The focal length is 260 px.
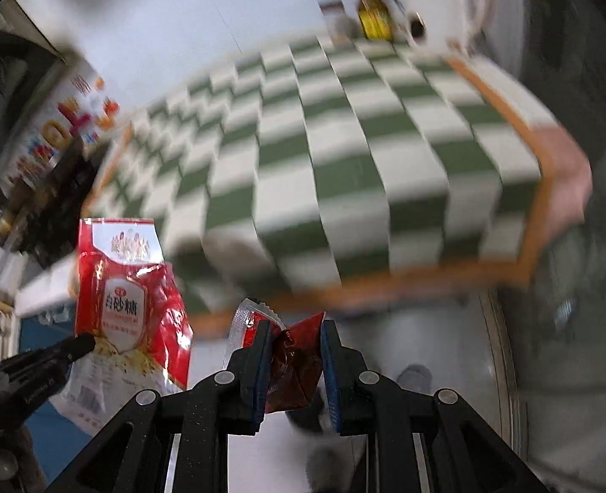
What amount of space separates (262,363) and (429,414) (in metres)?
0.06

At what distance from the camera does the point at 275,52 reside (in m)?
0.54

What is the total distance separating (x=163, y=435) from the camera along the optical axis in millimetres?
56

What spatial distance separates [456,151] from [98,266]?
1.256 ft

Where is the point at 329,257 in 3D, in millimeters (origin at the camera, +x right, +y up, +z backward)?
(32, -14, -317)

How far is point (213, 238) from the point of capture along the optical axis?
0.29 metres

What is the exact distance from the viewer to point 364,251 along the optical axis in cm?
31.0

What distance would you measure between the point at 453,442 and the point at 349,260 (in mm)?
280

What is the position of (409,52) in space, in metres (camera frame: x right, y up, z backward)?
(0.219, 0.399, -0.394)

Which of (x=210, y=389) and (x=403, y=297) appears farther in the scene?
(x=403, y=297)

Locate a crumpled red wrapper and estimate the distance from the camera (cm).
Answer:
[291, 355], 12.3 cm

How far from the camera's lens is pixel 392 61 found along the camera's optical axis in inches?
15.05

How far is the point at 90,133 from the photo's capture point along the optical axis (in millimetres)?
609

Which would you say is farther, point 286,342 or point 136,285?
point 136,285

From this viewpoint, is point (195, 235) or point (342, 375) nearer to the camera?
point (342, 375)

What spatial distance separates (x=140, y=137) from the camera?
54.6cm

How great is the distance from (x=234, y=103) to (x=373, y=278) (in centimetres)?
40.6

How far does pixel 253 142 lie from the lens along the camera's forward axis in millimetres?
350
